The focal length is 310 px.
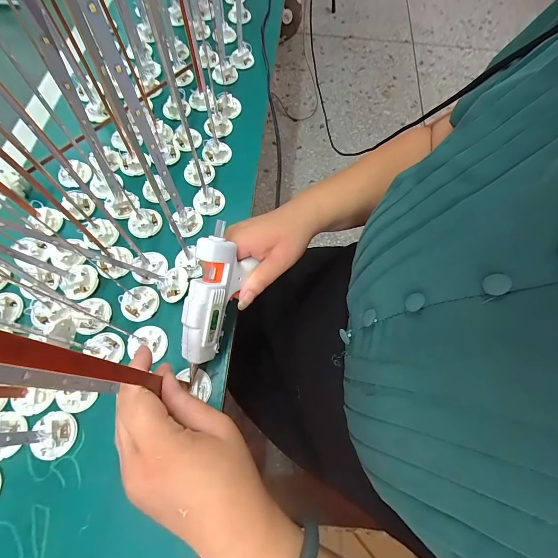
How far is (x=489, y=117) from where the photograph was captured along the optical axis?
7.59 inches

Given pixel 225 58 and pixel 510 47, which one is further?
pixel 225 58

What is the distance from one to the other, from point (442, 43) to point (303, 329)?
1.800m

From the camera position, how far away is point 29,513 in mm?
257

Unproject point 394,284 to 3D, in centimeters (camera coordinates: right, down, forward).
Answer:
(7.7, 0.4, 20.4)

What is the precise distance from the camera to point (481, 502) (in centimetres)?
13.1

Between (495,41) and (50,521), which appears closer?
(50,521)

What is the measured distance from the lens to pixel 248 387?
666 millimetres

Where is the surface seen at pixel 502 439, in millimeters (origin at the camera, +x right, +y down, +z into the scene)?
(95, 68, 130)

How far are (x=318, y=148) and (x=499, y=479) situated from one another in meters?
1.425

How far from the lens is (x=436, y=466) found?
14.7 centimetres

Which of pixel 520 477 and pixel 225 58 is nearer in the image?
pixel 520 477

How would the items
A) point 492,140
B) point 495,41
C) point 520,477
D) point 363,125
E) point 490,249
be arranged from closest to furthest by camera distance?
point 520,477
point 490,249
point 492,140
point 363,125
point 495,41

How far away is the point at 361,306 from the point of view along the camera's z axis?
222mm

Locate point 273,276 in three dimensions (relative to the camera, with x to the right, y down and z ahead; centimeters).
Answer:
(-0.5, -0.2, 29.6)

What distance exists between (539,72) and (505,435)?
7.90 inches

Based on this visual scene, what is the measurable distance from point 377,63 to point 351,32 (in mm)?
238

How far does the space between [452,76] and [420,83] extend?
18.5 cm

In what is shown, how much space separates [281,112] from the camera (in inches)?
52.96

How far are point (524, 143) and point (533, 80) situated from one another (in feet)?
0.136

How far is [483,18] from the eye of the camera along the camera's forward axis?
167.1 cm

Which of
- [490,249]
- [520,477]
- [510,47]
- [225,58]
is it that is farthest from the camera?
[225,58]

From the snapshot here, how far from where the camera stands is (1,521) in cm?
25.3
